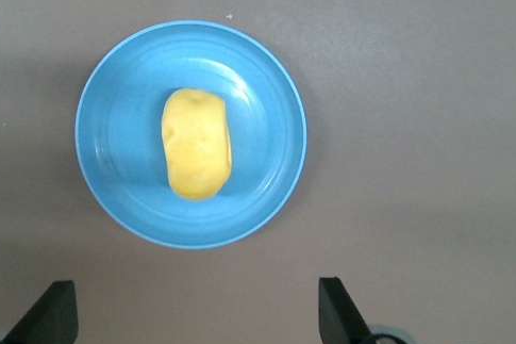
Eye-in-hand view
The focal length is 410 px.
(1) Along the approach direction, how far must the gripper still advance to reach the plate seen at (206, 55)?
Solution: It's 20.0 centimeters.
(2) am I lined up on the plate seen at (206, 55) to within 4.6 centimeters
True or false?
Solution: false
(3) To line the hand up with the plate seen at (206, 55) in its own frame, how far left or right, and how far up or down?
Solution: Go 0.2 centimeters left and 10.6 centimeters up.
